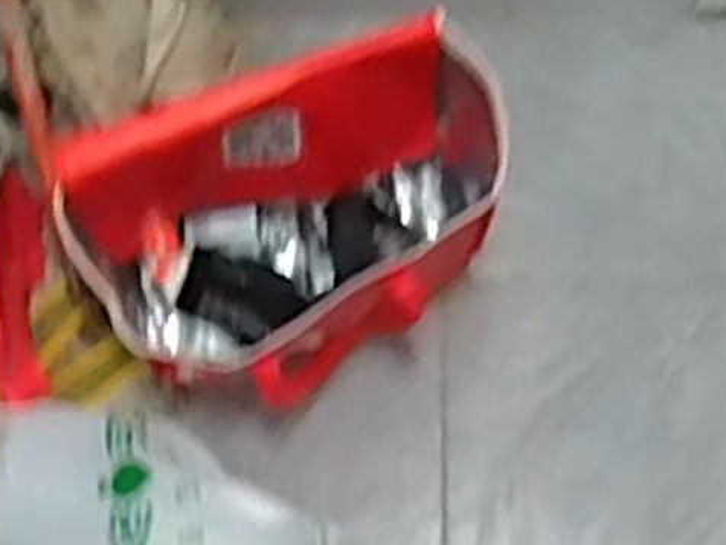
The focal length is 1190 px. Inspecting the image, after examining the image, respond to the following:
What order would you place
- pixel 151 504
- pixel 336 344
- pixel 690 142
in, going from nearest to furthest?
pixel 151 504 < pixel 336 344 < pixel 690 142

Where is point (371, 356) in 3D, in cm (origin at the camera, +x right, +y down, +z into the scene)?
(1.0, 10.2, 144.3)

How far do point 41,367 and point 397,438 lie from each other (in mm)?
440

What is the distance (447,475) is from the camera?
1.369 m

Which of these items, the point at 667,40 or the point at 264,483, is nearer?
the point at 264,483

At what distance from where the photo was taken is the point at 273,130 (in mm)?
1293

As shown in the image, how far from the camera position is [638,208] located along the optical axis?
1.569m

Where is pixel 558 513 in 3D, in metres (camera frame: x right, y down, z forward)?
(0.222, 0.273, 1.343)

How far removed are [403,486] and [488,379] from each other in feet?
0.523

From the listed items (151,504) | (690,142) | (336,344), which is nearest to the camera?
(151,504)

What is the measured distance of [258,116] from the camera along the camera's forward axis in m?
1.281

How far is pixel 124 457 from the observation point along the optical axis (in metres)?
1.237

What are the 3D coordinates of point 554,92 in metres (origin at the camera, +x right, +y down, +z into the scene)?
(0.251, -0.236, 1.567)

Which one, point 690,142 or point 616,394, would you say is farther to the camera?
point 690,142

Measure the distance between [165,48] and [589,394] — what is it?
642mm

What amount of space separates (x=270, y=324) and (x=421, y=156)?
0.283 meters

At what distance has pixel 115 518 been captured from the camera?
122.3cm

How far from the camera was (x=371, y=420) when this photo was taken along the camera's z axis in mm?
1412

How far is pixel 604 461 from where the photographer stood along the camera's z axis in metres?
1.376

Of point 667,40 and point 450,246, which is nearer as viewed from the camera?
point 450,246

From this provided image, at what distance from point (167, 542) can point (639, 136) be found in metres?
0.799

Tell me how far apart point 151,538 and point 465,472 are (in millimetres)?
372

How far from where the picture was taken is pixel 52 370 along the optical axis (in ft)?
4.743
